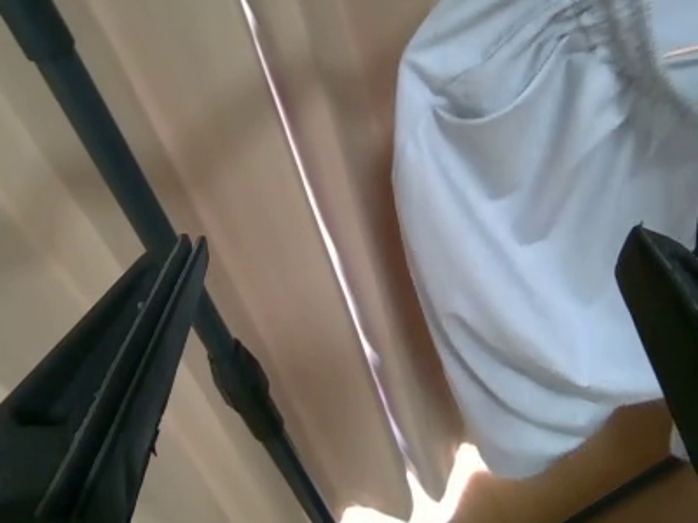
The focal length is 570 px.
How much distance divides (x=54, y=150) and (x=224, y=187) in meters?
0.152

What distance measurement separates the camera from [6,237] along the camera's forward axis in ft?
1.672

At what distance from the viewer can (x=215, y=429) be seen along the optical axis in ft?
2.425

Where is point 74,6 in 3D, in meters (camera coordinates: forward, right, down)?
(0.457, -0.216, -0.201)

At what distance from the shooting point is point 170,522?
819 mm

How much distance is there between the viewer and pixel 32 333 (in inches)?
22.67

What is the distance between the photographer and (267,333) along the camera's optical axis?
0.710 metres

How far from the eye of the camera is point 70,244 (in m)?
0.537

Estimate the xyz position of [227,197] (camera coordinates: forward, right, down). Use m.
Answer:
(0.586, -0.123, -0.065)

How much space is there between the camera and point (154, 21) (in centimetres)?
47.5

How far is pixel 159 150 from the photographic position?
0.543 meters

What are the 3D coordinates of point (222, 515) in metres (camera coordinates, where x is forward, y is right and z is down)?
(0.842, -0.188, 0.378)

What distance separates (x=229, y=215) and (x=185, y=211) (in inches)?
1.73

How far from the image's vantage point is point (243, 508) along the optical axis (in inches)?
33.49
